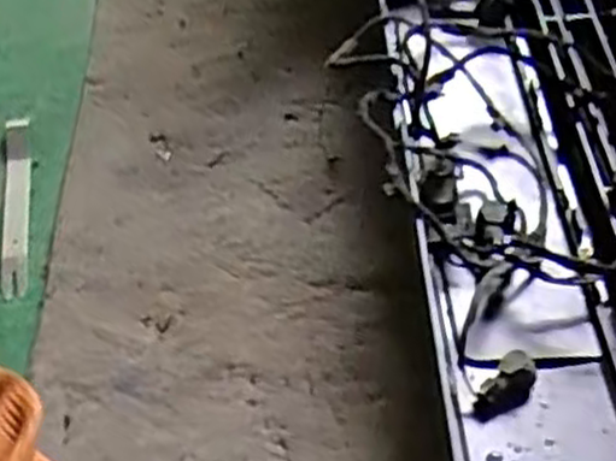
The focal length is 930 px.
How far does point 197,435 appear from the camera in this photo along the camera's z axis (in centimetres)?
73.1

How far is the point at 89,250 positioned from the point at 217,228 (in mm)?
120

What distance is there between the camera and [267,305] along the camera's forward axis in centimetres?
81.6

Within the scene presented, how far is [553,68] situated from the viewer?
0.960 m

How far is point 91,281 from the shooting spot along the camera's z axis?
0.844 m

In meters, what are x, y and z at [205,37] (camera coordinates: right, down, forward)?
(-0.114, -0.215, 1.035)

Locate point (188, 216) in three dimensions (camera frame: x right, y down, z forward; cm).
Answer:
(-11.4, -1.4, 88.8)

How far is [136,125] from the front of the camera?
3.165 feet

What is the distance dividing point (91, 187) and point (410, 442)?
416mm

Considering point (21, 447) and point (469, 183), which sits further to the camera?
point (469, 183)

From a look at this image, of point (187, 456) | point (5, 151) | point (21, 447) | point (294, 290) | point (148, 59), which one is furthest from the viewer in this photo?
point (148, 59)

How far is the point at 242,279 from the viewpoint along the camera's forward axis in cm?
83.7

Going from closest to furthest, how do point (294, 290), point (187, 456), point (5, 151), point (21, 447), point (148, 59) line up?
1. point (21, 447)
2. point (187, 456)
3. point (294, 290)
4. point (5, 151)
5. point (148, 59)

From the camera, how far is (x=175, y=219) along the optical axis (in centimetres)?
87.5

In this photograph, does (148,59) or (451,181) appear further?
(148,59)

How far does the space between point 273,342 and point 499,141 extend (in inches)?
12.91

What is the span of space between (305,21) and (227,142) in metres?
0.179

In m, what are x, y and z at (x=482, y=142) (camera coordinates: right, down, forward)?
(0.179, -0.090, 0.945)

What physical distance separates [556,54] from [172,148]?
1.348ft

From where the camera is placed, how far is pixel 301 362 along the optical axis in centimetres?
77.1

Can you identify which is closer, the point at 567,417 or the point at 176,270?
the point at 567,417

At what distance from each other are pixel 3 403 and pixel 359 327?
1.563ft

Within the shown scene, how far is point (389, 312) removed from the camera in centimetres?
81.1
